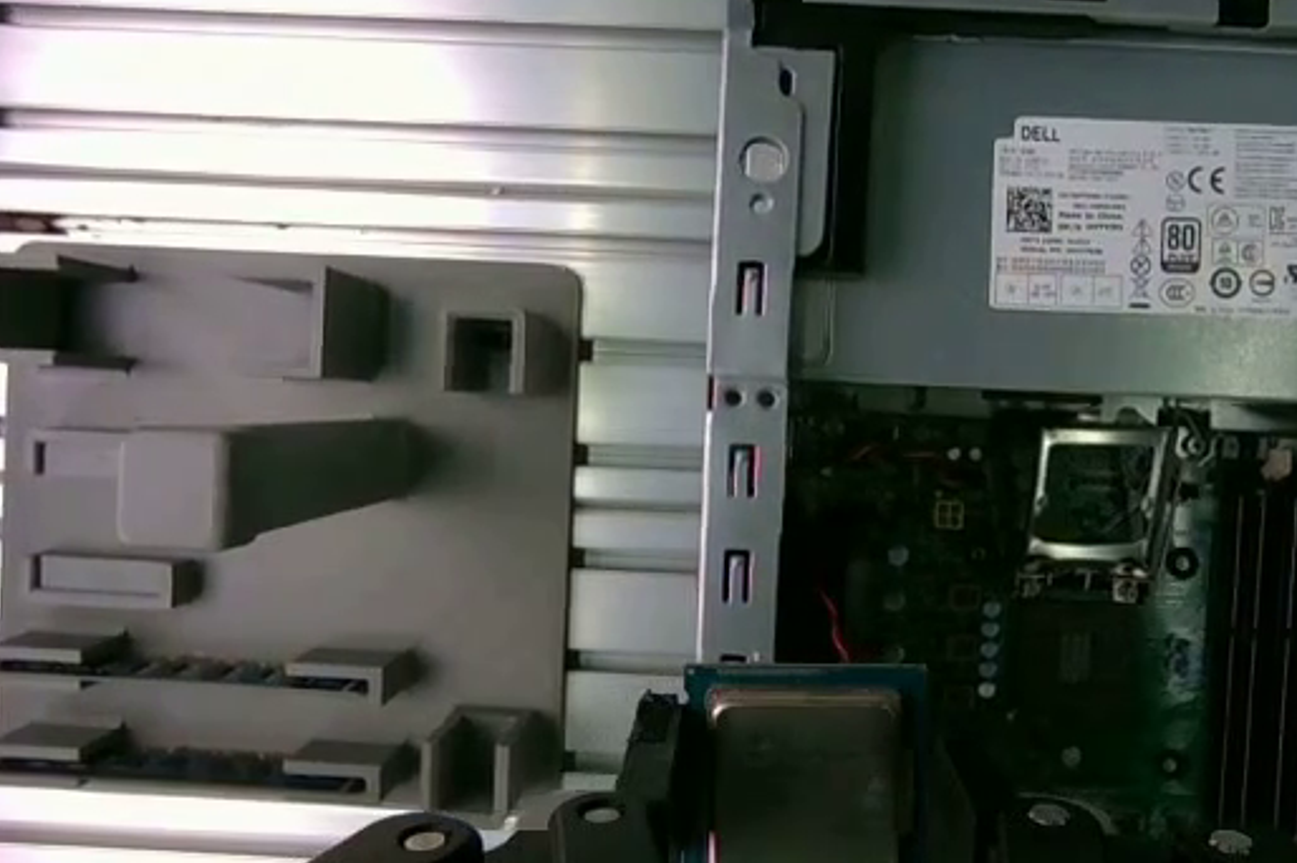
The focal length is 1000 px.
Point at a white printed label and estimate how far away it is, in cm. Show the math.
Location: (1116, 215)
Endpoints: (1163, 315), (1169, 126)
Apparent size = sqrt((1169 - 1163)**2 + (315 - 126)**2) = 189 px
Real size ~ 4.2 cm
Distance = focal length * real size / apparent size = 1000 * 4.2 / 189 = 22.2 cm
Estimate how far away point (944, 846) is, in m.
0.137
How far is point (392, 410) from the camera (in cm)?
38.0
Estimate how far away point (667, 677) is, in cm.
38.6
